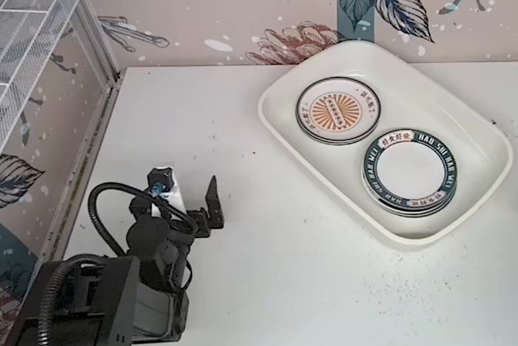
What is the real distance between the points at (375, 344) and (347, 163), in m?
0.347
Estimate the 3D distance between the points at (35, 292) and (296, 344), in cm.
46.0
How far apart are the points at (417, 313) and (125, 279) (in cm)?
52.7
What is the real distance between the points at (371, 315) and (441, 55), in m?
0.634
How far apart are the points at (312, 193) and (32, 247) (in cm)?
53.0
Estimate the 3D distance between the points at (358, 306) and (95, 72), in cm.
81.4
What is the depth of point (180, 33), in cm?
120.7
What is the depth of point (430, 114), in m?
1.102
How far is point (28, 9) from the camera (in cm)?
90.0
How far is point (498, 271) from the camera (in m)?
0.918
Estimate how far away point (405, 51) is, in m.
1.232
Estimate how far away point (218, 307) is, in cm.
88.4
